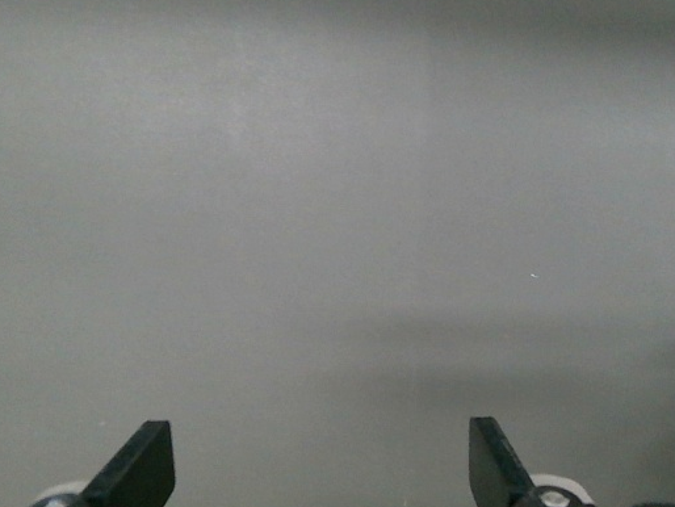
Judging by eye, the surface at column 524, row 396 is 61 centimetres from the camera.
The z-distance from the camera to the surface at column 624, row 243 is 58 centimetres.
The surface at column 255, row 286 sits 60 centimetres from the camera.
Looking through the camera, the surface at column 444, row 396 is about 61 centimetres away.
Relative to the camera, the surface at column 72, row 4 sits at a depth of 56 centimetres.
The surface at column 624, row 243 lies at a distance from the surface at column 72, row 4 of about 68 centimetres.
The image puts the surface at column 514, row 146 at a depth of 57 centimetres.
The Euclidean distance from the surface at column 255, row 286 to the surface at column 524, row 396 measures 35 centimetres.
